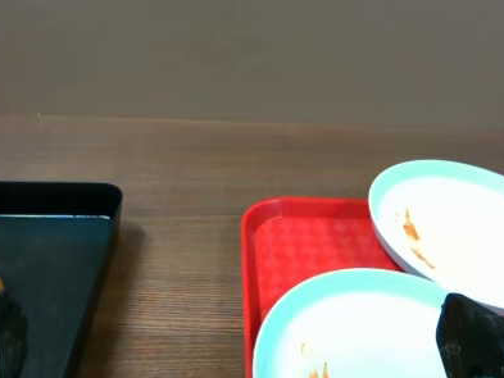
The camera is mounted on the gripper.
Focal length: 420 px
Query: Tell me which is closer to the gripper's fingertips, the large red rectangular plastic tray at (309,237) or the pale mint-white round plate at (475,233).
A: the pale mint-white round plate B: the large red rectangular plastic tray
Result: B
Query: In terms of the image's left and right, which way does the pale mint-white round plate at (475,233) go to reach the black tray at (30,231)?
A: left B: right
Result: A
